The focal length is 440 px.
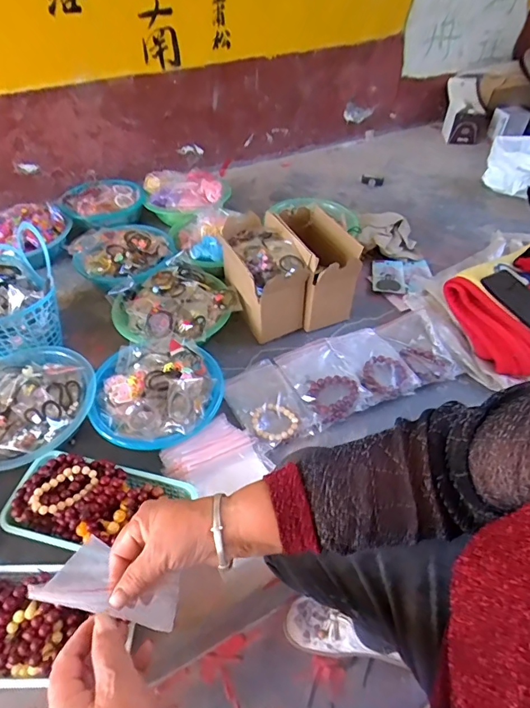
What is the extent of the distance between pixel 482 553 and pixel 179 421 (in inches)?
19.56

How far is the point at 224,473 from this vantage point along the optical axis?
71.0 cm

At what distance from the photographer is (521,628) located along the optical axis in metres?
0.242

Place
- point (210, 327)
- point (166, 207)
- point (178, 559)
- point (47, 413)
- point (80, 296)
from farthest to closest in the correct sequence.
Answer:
point (166, 207)
point (80, 296)
point (210, 327)
point (47, 413)
point (178, 559)

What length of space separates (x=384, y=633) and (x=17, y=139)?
137.0cm

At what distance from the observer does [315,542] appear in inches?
14.37

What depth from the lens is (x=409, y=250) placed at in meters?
1.153

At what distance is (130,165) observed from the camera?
52.57 inches

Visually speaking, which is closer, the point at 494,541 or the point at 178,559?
the point at 494,541

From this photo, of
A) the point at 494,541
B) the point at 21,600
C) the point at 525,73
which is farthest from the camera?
the point at 525,73

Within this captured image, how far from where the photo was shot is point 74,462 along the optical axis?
26.18 inches

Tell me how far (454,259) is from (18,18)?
1215 millimetres

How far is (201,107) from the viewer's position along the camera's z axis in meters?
1.370

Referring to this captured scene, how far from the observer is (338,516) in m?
0.362

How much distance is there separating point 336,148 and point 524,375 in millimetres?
1147

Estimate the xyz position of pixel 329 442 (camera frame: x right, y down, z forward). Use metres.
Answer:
(0.117, 0.160, 0.792)

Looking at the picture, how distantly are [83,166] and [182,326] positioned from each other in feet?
2.540

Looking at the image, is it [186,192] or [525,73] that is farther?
[525,73]

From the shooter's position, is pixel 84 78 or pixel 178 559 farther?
pixel 84 78

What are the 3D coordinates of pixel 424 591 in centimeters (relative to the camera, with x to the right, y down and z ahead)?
(15.1, 22.5, 41.7)

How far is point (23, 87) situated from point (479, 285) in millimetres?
1197

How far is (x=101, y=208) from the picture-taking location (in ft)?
3.794

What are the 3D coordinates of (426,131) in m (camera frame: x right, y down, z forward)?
(0.637, -0.875, 1.734)
